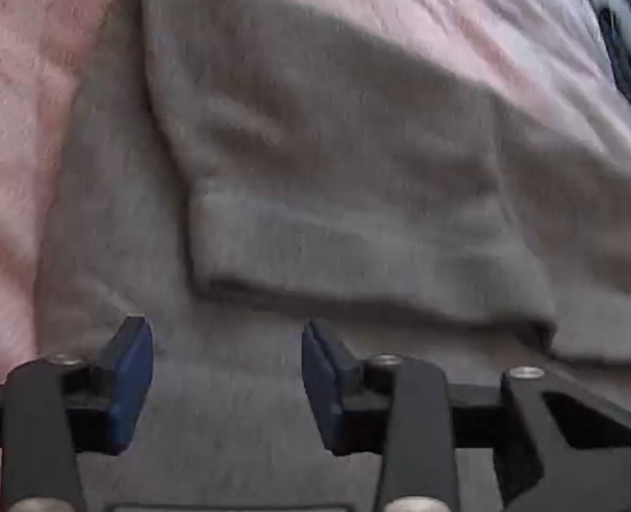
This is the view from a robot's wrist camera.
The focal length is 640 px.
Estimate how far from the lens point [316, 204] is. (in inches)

That's 10.6in.

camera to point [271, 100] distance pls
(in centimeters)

Around 27.7cm.

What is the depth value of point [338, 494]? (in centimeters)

The camera is 21.2cm from point [338, 494].

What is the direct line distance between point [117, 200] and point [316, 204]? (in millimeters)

Roughly 88mm.

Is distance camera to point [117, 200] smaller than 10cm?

no

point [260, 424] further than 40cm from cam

no

